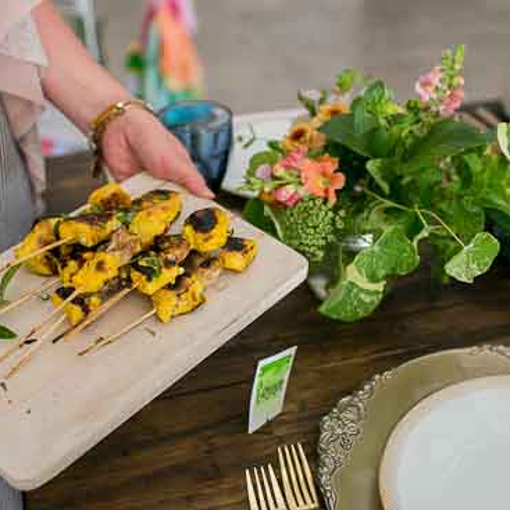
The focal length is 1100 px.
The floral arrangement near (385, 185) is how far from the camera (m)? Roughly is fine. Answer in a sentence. The depth of the floral arrangement near (385, 185) is 1.21 metres.
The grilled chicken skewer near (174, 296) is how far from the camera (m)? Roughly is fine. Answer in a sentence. The depth of the grilled chicken skewer near (174, 296) is 1.12 metres.
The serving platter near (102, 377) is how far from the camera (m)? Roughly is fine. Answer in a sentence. The depth of the serving platter near (102, 377) is 1.07 metres.
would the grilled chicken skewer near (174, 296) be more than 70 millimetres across nope
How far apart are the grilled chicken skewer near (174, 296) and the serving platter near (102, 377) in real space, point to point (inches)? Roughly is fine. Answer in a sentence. The 3D distance between the grilled chicken skewer near (174, 296) and the serving platter near (102, 377) comes to 5 inches.
